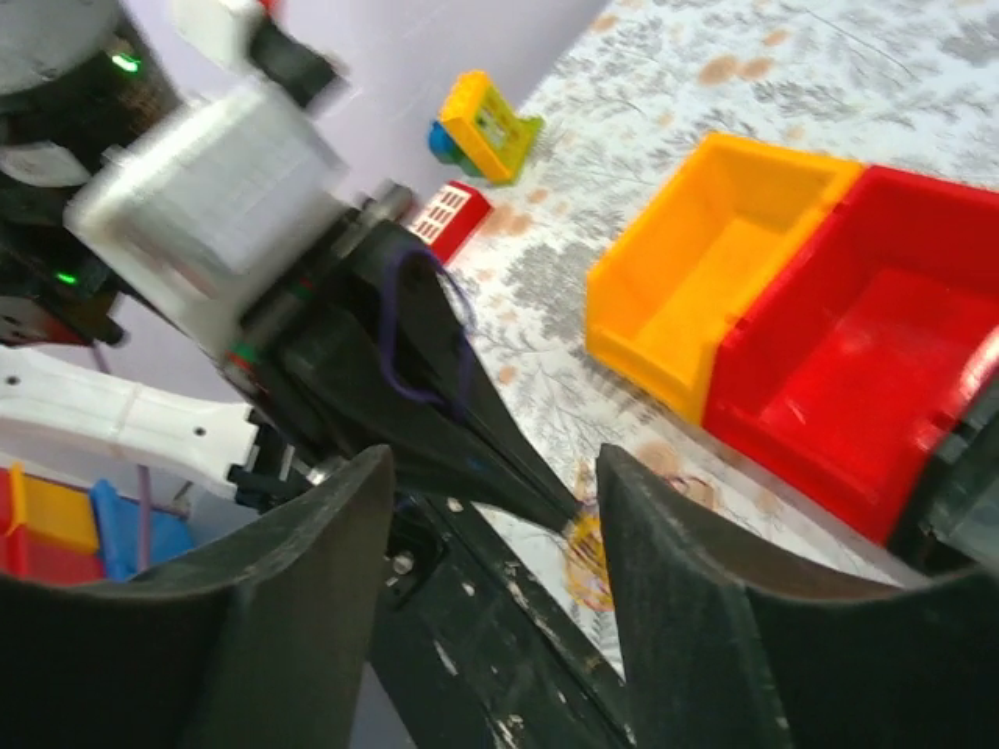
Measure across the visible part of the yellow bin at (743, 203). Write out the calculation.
Physical size ≈ 18.1 cm
Edges: (625, 376), (773, 147)
Apparent size = √((773 - 625)² + (376 - 147)²) = 273 px
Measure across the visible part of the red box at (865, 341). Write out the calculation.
Physical size ≈ 17.9 cm
Edges: (782, 476), (963, 186)
Apparent size = √((963 - 782)² + (476 - 186)²) = 342 px
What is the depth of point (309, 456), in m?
0.222
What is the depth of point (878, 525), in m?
0.304
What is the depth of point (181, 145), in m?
0.115
